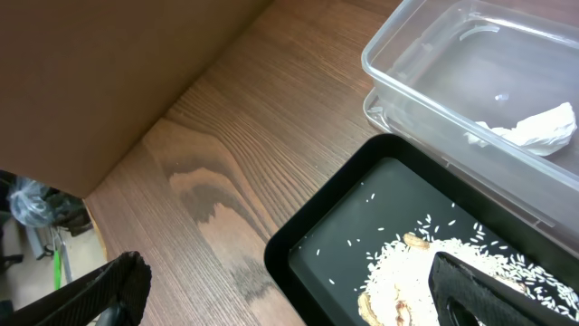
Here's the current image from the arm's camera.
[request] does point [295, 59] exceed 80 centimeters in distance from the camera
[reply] No.
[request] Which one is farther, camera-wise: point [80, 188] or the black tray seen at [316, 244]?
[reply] point [80, 188]
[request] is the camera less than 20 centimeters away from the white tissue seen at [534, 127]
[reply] No.
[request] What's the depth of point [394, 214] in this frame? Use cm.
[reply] That's 30.1 centimeters.
